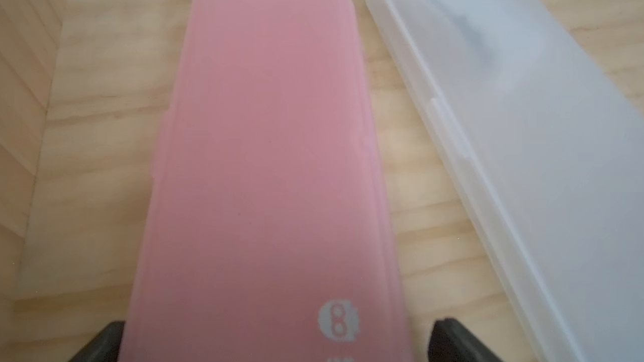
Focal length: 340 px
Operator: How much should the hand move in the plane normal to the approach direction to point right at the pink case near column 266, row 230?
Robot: 0.5 centimetres to the left, then 2.5 centimetres up
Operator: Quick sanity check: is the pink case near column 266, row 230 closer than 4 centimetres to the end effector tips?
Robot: yep
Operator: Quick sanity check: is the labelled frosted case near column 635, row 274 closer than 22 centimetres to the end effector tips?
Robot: yep
